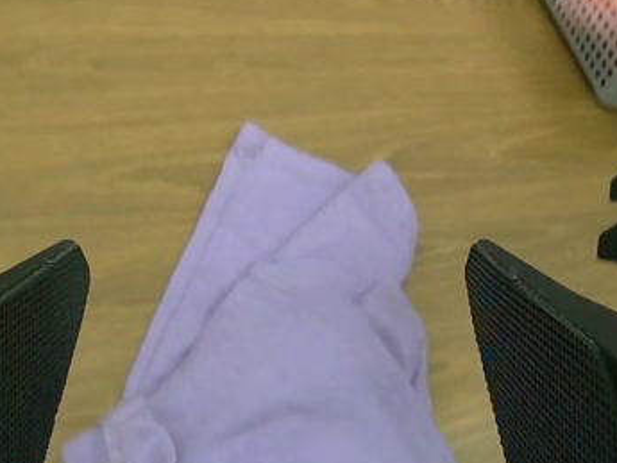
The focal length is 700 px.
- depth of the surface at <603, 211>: 56.4 cm
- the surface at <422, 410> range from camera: 40.6 cm
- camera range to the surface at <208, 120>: 47.8 cm
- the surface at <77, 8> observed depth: 48.9 cm
